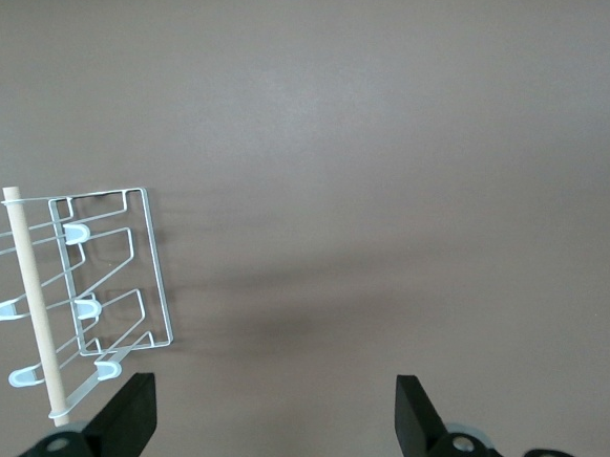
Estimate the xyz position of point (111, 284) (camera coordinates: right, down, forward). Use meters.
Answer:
(-0.272, 0.079, 0.570)

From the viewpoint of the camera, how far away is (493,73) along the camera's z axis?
526 millimetres

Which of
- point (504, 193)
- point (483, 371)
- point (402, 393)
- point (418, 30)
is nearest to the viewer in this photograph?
point (402, 393)

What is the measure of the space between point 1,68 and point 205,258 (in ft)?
1.183

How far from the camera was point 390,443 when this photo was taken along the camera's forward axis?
60.9cm

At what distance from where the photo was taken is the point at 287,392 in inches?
23.47

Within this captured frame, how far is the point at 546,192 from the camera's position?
0.550 metres

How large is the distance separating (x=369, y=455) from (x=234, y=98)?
1.819ft

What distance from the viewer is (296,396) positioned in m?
0.597

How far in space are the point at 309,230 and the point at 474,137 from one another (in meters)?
0.251

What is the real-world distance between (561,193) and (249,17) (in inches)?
18.73

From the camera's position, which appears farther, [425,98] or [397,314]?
[397,314]

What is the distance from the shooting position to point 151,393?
14.8cm

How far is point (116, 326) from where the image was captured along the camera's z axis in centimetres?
57.9

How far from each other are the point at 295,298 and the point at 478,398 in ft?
1.020

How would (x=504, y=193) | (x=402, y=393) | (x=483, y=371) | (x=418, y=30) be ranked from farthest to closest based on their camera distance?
(x=483, y=371) > (x=504, y=193) > (x=418, y=30) > (x=402, y=393)

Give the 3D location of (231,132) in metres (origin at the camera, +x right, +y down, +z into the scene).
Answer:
(-0.097, -0.127, 0.537)

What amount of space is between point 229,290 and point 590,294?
51.1 cm

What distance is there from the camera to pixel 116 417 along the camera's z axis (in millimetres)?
118

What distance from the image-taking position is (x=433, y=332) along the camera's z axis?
58.2 cm

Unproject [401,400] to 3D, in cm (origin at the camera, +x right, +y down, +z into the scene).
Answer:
(3.5, 6.2, 14.7)

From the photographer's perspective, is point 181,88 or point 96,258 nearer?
point 181,88
